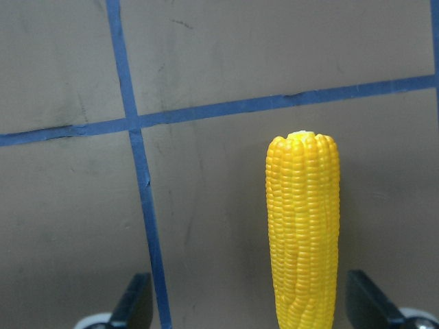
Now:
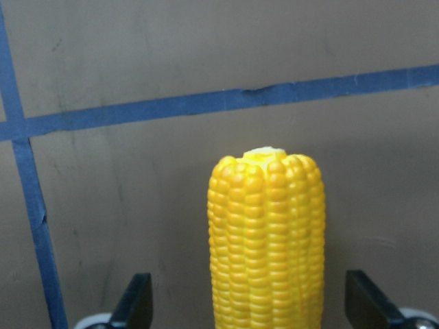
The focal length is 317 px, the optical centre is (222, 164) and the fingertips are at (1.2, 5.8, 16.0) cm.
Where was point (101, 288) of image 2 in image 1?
[186, 231]
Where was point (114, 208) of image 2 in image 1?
[197, 175]
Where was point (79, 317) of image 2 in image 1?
[171, 251]
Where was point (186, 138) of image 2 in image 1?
[246, 127]
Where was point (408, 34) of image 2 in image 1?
[391, 58]
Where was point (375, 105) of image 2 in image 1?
[370, 104]
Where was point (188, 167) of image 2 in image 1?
[247, 147]
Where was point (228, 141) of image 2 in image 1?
[273, 129]
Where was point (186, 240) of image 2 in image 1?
[245, 196]
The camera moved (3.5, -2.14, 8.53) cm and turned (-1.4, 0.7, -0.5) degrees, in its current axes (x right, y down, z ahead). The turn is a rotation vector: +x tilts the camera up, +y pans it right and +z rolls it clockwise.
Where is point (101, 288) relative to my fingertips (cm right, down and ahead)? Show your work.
In image 1: (186, 231)
Lens distortion: small
With the camera's turn undone = (186, 231) rotated by (1.4, -0.7, 0.5) degrees = (182, 223)
Disparity in x = 182 - 101 = 81 px
Pixels from centre = 182 - 222 = -40 px
Depth = (focal length × move right - pixels from centre × move ahead) / disparity = (317 × 3.5 - (-40) × 8.53) / 81 = (1109.5 - (-341.2)) / 81 = 1450.7 / 81 = 17.9 cm
Right of the camera = (x - centre x) × depth / focal length = (101 - 222) × 17.9 / 317 = -6.8 cm
Down from the camera = (y - centre y) × depth / focal length = (288 - 164) × 17.9 / 317 = 7.0 cm
From the fingertips = (right, down, depth) - fingertips = (-6.8, 7.0, 17.9) - (1.2, 5.8, 16.0) = (-8.0, 1.2, 1.9) cm
Is that point where the fingertips would close? no
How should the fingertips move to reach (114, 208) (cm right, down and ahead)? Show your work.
In image 1: (197, 175)
Lens distortion: small
With the camera's turn undone = (197, 175) rotated by (1.4, -0.7, 0.5) degrees = (193, 167)
Disparity in x = 193 - 114 = 79 px
Pixels from centre = 193 - 222 = -29 px
Depth = (focal length × move right - pixels from centre × move ahead) / disparity = (317 × 3.5 - (-29) × 8.53) / 79 = (1109.5 - (-247.37)) / 79 = 1356.87 / 79 = 17.2 cm
Right of the camera = (x - centre x) × depth / focal length = (114 - 222) × 17.2 / 317 = -5.9 cm
Down from the camera = (y - centre y) × depth / focal length = (208 - 164) × 17.2 / 317 = 2.4 cm
From the fingertips = (right, down, depth) - fingertips = (-5.9, 2.4, 17.2) - (1.2, 5.8, 16.0) = (-7.1, -3.4, 1.2) cm
Is that point where the fingertips would close? no
